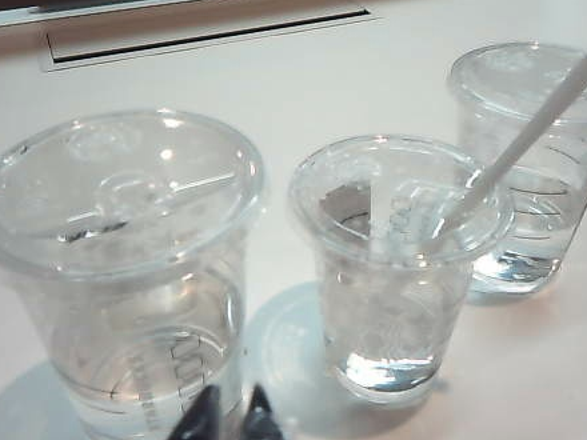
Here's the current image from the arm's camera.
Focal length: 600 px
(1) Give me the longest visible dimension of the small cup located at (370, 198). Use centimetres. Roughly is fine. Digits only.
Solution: 11
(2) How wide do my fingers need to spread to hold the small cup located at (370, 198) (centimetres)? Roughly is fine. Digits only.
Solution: 8
